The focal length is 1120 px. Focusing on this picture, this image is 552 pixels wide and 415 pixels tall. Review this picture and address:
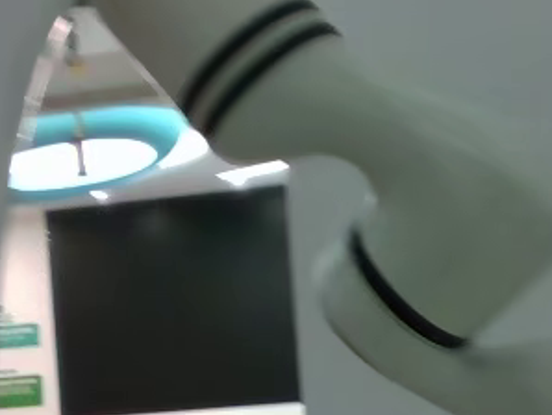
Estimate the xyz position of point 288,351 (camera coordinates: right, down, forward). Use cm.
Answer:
(3.8, 48.1, 375.6)

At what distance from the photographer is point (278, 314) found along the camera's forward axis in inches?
148.19

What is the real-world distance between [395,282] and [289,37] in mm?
99

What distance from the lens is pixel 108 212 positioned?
4.01 metres

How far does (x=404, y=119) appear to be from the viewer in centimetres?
41.3

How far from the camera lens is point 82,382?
13.209 ft

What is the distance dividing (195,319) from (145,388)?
30.9 centimetres

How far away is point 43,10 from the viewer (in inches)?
15.93

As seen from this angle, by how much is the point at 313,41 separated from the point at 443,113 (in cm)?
5.5

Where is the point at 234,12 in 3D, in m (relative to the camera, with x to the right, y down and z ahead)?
(-0.014, -0.070, 0.418)

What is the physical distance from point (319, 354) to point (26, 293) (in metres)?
3.45

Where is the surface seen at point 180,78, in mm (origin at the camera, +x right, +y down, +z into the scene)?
(-34, -47, 425)

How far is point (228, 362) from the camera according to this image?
382.2cm

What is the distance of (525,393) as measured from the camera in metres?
0.44

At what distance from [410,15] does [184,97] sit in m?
0.40

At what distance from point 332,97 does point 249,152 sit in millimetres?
39

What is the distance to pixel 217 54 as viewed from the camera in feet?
1.37

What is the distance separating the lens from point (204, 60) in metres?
0.42
